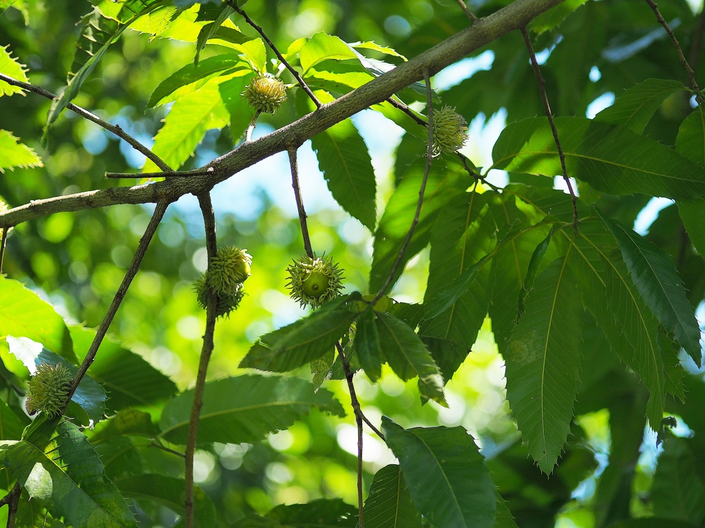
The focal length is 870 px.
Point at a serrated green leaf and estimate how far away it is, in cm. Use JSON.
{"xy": [546, 363], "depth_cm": 47.6}
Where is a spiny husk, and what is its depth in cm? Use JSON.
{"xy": [306, 271], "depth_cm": 47.0}
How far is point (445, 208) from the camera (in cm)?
52.7
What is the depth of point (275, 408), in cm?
58.1
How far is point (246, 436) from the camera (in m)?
0.573
